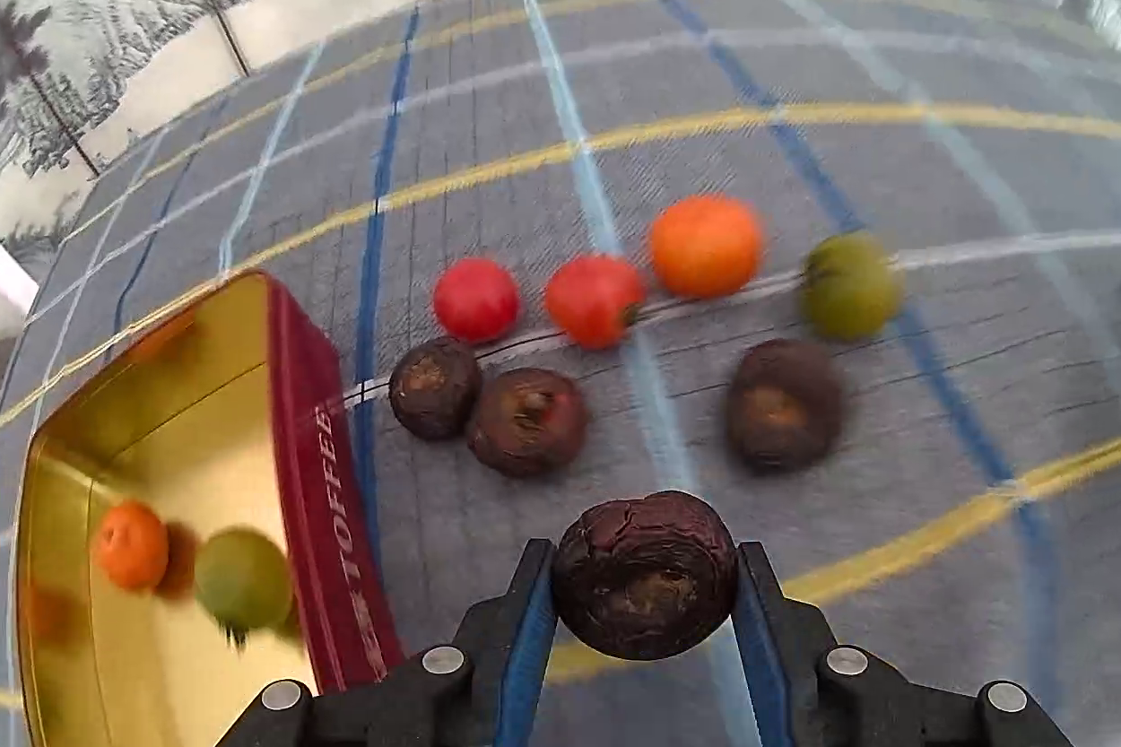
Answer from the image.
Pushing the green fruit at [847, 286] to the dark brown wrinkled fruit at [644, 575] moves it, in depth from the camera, closer
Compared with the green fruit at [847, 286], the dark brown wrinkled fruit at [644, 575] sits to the left in the photo.
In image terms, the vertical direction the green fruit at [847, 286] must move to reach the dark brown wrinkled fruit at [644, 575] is down.
